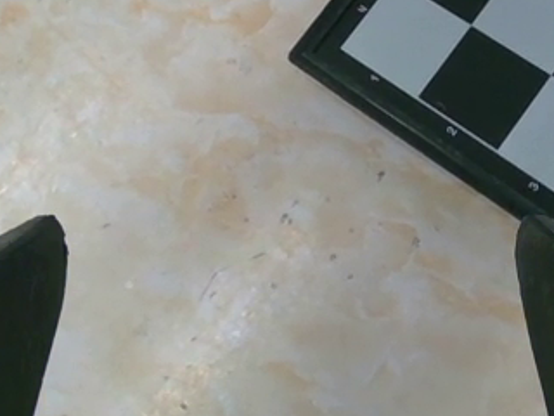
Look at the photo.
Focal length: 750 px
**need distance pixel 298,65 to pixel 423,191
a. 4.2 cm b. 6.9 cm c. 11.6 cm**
b

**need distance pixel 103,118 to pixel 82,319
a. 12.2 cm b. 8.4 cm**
b

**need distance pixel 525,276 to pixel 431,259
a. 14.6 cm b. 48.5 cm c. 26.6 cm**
a

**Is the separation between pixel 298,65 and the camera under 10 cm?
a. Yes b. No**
b

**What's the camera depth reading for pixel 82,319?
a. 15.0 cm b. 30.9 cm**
b

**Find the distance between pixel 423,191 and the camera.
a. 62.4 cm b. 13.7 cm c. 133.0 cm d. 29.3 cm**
d

